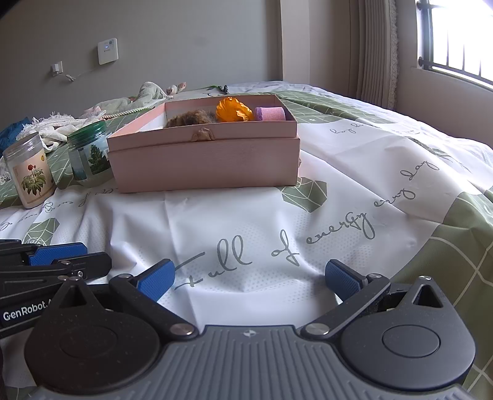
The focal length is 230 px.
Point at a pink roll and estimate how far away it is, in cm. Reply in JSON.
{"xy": [271, 114], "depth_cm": 22.5}
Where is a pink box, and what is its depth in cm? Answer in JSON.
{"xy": [203, 160], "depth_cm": 21.1}
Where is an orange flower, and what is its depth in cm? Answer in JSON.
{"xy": [233, 110], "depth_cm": 23.6}
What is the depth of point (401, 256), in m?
0.138
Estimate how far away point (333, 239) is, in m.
0.157
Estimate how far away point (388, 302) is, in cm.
7.4
